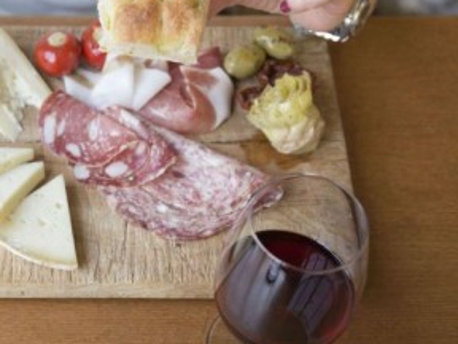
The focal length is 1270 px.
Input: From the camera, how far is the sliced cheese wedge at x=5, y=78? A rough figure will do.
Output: about 91 centimetres
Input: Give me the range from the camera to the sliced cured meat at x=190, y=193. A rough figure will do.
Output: about 85 centimetres
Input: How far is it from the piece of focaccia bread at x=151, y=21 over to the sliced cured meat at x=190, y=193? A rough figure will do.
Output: about 12 centimetres
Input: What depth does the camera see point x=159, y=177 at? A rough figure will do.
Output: about 86 centimetres
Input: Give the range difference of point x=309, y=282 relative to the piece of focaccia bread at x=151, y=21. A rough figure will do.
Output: about -14 centimetres
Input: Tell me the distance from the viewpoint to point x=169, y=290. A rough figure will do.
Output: about 80 centimetres
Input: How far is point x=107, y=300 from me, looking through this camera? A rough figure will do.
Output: about 81 centimetres
